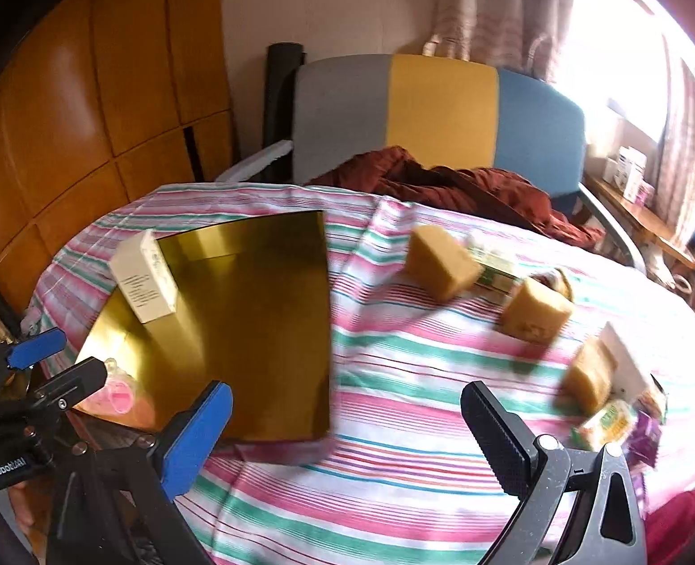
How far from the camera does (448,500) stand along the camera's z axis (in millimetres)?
138

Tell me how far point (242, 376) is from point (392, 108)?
0.946 m

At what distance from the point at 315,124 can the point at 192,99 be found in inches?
25.00

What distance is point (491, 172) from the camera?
0.532 m

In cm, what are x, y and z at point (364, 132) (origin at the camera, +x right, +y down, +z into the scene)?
(6.3, -54.2, 88.8)

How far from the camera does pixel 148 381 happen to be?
0.216 m

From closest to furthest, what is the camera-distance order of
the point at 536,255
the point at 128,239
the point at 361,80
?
the point at 128,239
the point at 536,255
the point at 361,80

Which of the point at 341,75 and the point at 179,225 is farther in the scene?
the point at 341,75

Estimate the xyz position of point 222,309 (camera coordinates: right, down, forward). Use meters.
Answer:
(-0.142, 0.029, 0.290)

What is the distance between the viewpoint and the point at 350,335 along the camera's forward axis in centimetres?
26.6

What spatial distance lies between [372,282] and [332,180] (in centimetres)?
37.6

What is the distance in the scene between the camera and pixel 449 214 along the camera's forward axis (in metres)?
0.443

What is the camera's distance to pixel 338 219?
0.423 meters

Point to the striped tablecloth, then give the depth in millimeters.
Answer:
(392, 481), 154 millimeters

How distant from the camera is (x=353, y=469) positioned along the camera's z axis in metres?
0.163

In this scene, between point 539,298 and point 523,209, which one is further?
point 523,209

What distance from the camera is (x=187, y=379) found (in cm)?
22.1

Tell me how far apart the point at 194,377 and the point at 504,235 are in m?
0.475
